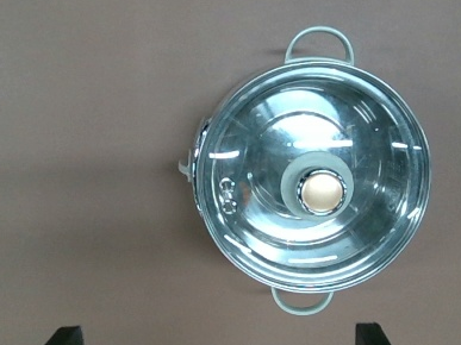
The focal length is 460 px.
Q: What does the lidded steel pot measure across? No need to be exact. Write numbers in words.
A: Ten inches
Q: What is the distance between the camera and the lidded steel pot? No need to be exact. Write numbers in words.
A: Seventeen inches
